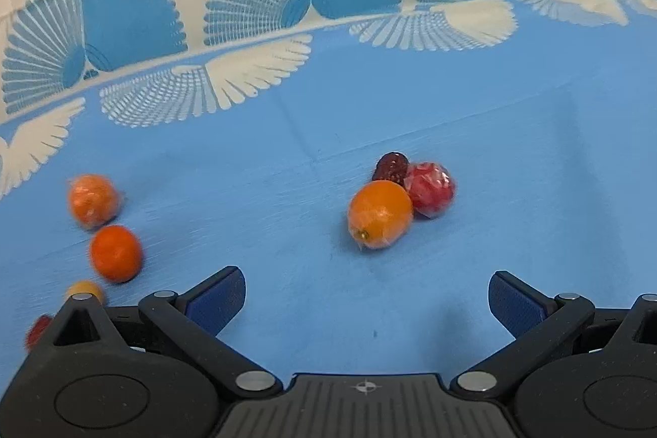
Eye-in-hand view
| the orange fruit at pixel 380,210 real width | 3.7 cm |
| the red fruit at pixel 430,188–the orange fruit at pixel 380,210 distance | 3.4 cm |
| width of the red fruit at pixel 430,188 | 2.6 cm |
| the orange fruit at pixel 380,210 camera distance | 19.4 cm |
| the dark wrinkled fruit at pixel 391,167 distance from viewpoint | 23.1 cm |
